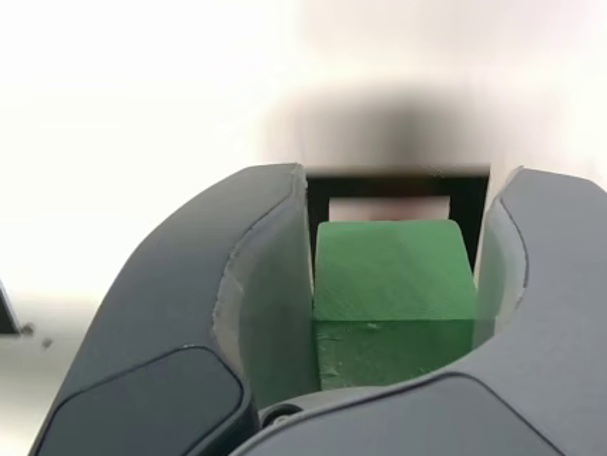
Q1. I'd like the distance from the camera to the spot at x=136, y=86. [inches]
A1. 9.9 in

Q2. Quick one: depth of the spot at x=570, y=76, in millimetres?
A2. 246 mm

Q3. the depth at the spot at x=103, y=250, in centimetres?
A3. 30.1 cm

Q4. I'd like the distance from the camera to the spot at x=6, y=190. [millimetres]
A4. 282 mm

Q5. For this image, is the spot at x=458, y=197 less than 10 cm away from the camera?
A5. nope

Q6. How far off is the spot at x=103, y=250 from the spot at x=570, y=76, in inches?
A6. 9.7 in

